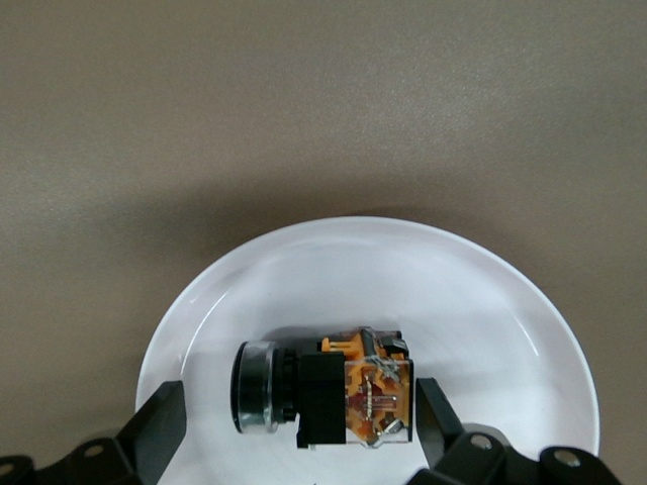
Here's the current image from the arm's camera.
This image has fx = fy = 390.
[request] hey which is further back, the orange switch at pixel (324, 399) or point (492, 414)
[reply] Probably point (492, 414).
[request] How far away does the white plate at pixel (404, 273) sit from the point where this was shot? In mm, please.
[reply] About 156 mm from the camera.
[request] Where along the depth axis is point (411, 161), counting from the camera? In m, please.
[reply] Depth: 0.154 m.
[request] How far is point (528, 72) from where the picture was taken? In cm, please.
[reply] About 14.5 cm from the camera.
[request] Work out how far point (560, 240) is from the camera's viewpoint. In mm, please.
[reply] Maybe 156 mm.
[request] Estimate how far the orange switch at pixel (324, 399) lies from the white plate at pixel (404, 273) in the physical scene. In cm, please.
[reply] Somewhere around 5.7 cm.
